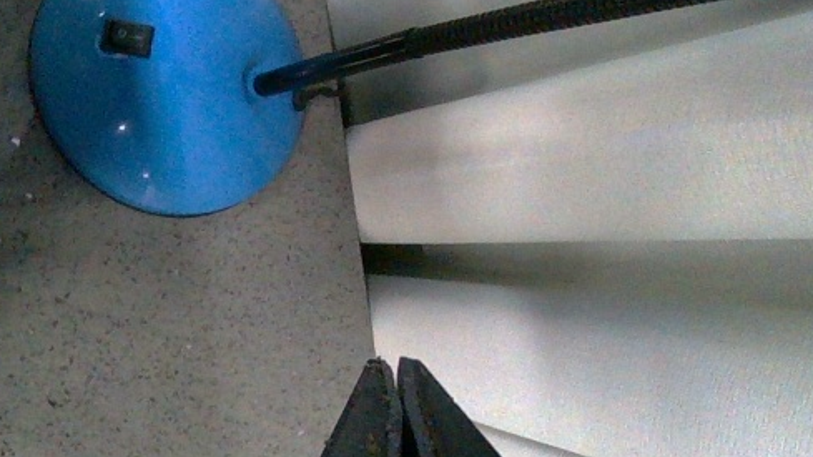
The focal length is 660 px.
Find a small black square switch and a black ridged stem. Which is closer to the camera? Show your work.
Small black square switch: pixel (130, 37), depth ≈ 28.5 cm
Black ridged stem: pixel (586, 0), depth ≈ 18.5 cm
Compare the depths: 18.5 < 28.5
Closer to the camera: black ridged stem
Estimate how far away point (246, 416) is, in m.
0.35
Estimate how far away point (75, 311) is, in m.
0.30
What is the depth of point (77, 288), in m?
0.30
